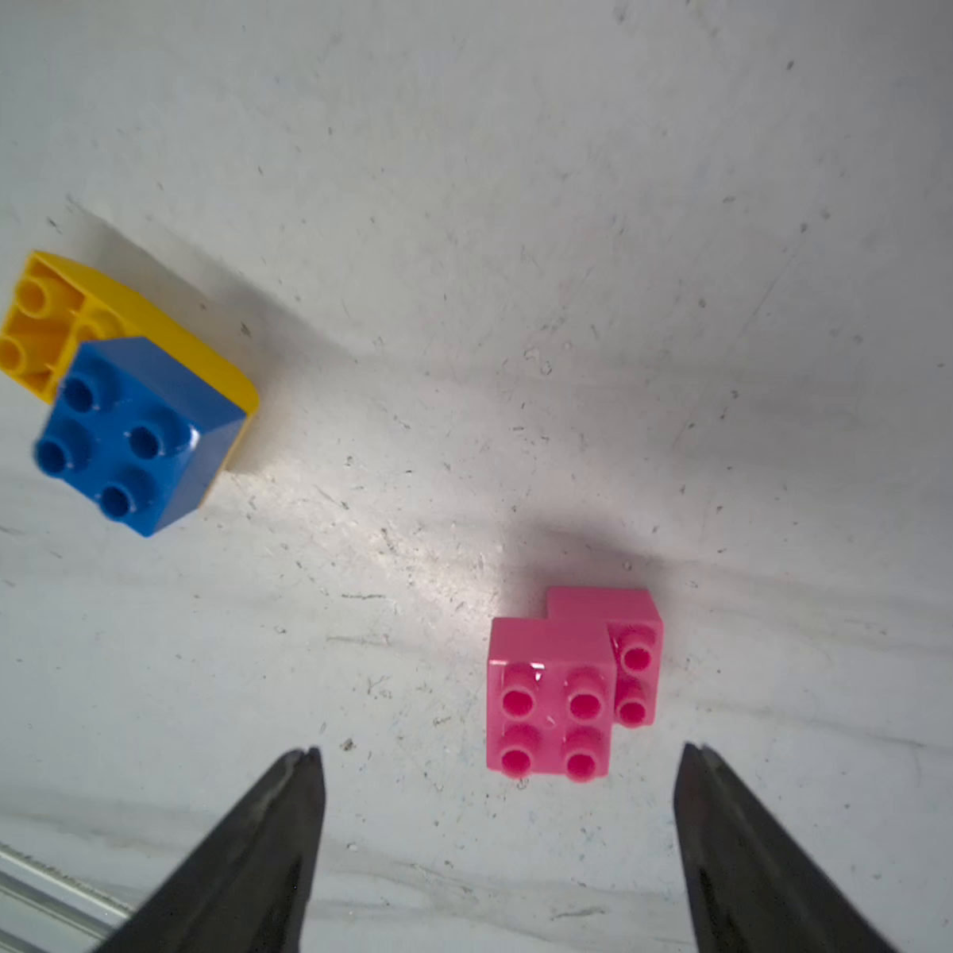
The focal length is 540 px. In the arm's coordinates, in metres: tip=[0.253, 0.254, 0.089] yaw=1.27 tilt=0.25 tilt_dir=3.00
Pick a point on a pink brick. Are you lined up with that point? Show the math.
Pink brick: at (549, 657)
Spot straight below the gripper: (507, 665)
Offset right in the picture ≈ 0.010 m
Offset up in the picture ≈ 0.001 m
Picture right, in the arm's axes = (cos(yaw), sin(yaw)) = (cos(1.27), sin(1.27)) = (0.296, 0.955)
Picture up, in the arm's axes = (-sin(yaw), cos(yaw)) = (-0.955, 0.296)
Move = offset right * picture right + offset up * picture up = 0.010 * (0.296, 0.955) + 0.001 * (-0.955, 0.296) = (0.002, 0.010) m
New position = tip + move = (0.253, 0.254) + (0.002, 0.010) = (0.255, 0.264) m
Length of the move = sqrt(0.002^2 + 0.010^2) = 0.010 m
Lined up (within 0.02 m)? 0.010 < 0.02, so yes
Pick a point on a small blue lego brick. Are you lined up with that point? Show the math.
Small blue lego brick: at (141, 431)
Spot straight below the gripper: (507, 665)
Offset right in the picture ≈ -0.083 m
Offset up in the picture ≈ 0.052 m
Picture right, in the arm's axes = (cos(yaw), sin(yaw)) = (cos(1.27), sin(1.27)) = (0.296, 0.955)
Picture up, in the arm's axes = (-sin(yaw), cos(yaw)) = (-0.955, 0.296)
Move = offset right * picture right + offset up * picture up = -0.083 * (0.296, 0.955) + 0.052 * (-0.955, 0.296) = (-0.074, -0.064) m
New position = tip + move = (0.253, 0.254) + (-0.074, -0.064) = (0.179, 0.190) m
Length of the move = sqrt((-0.074)^2 + (-0.064)^2) = 0.098 m
Lined up (within 0.02 m)? 0.098 >= 0.02, so no
